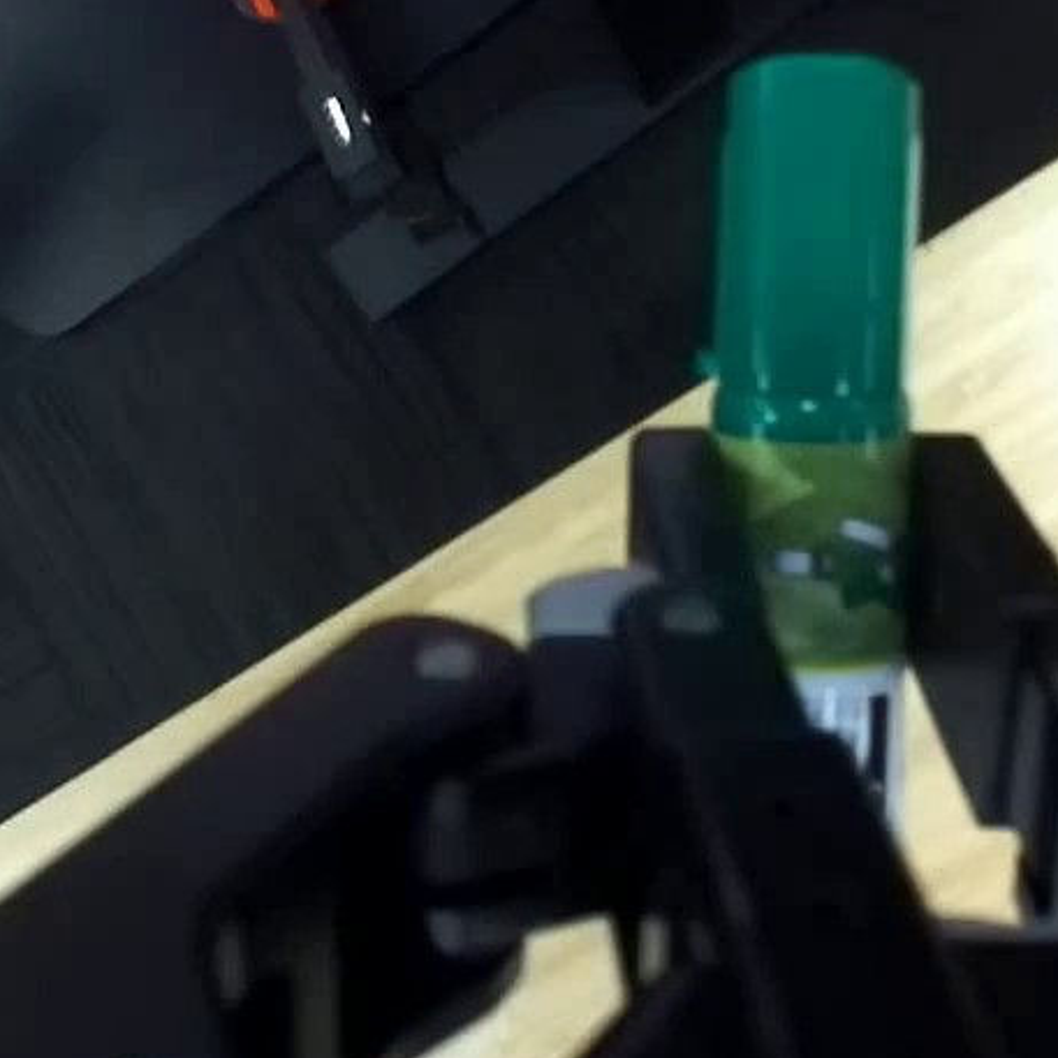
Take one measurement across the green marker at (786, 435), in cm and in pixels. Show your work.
True size ~ 1.8 cm
Edge pixels: (714, 433), (911, 439)
Size in the image = sqrt((911 - 714)**2 + (439 - 433)**2) = 197 px
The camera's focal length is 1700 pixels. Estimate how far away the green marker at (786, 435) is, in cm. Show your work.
Distance from the camera = focal length * true size / size in the image = 1700 * 1.8 / 197 = 15.5 cm
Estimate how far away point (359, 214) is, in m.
1.332
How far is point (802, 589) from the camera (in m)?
0.154
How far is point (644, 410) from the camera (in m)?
1.280
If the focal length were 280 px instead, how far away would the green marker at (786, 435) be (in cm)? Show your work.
Distance from the camera = focal length * true size / size in the image = 280 * 1.8 / 197 = 2.6 cm
